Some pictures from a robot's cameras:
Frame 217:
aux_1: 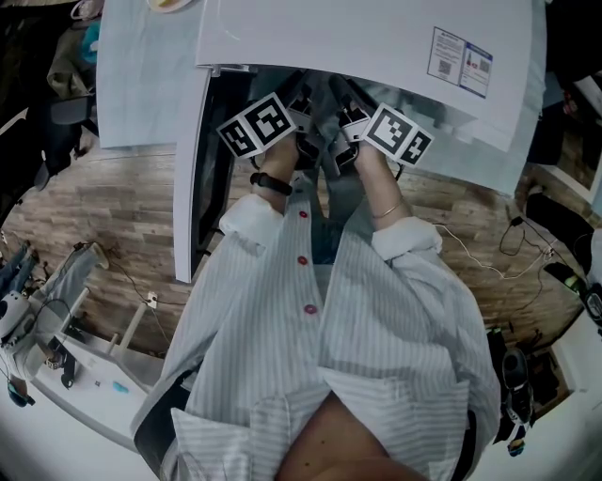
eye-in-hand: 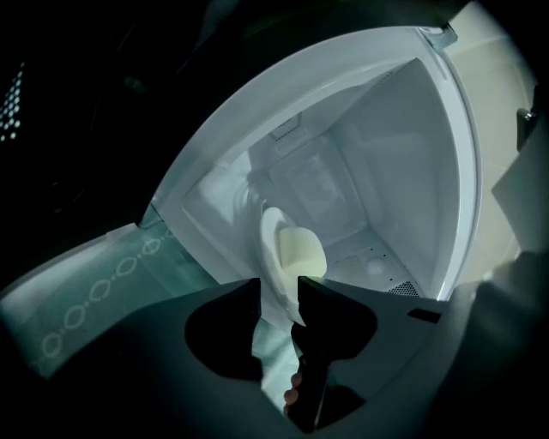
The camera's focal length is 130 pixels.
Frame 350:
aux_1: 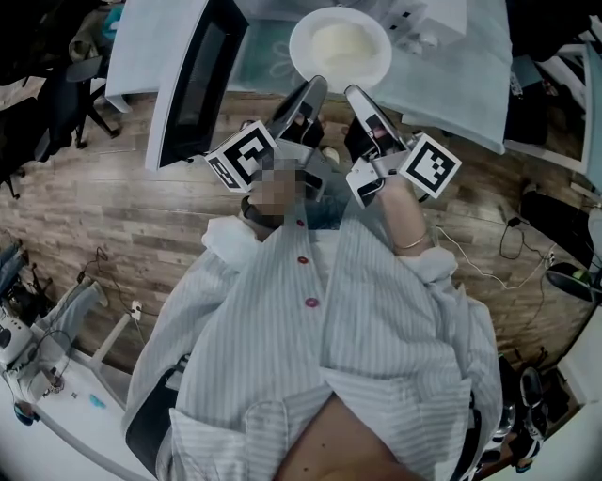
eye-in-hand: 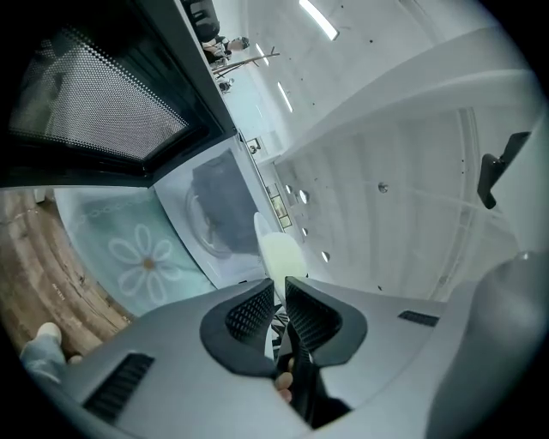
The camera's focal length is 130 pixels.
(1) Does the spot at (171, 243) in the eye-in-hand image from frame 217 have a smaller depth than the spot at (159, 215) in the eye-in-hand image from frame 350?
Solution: yes
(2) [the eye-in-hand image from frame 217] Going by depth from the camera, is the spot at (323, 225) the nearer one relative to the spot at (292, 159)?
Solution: no
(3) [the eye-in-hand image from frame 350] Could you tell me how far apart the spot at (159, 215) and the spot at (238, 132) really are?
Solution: 25.8 cm
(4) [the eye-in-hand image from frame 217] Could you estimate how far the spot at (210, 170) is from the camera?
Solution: 7.0 cm
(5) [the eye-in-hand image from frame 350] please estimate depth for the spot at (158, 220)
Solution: 23.6 cm
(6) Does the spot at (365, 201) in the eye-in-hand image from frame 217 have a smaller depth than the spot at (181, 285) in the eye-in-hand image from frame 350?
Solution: no
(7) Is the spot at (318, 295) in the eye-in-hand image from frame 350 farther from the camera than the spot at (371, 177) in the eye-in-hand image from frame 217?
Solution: no
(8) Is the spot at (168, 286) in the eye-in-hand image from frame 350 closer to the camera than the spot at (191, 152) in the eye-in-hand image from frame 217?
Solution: no
